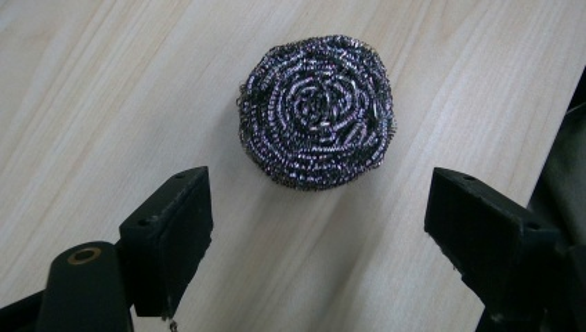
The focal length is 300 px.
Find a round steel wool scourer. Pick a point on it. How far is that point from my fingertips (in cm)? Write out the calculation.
Where the fingertips would meet: pixel (318, 186), depth ≈ 11.4 cm
Round steel wool scourer: pixel (318, 126), depth ≈ 9.8 cm
Ahead = object depth − fingertip depth = 9.8 − 11.4 = -1.6 cm
Right of the fingertips ≈ -0.1 cm
Down from the fingertips ≈ -2.0 cm
Total distance = √(ahead² + right² + down²) = √((-1.6)² + (-0.1)² + (-2.0)²) = 2.6 cm
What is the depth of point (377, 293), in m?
0.132
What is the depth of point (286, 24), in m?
0.148
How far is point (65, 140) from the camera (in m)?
0.137
